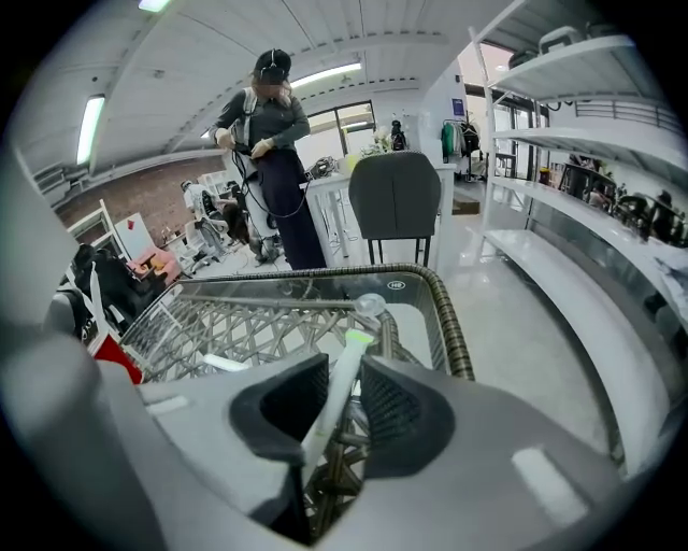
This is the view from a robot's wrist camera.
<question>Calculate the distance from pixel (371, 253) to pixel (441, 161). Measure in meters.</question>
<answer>3.755 m</answer>
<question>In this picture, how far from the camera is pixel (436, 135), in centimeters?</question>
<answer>267.9 cm</answer>
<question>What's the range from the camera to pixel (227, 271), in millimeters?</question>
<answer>2048 mm</answer>
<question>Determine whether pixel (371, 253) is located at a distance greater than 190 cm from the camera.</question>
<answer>no</answer>
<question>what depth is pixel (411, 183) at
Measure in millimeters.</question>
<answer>595 mm</answer>
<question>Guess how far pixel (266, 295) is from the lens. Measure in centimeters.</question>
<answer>22.3 cm</answer>
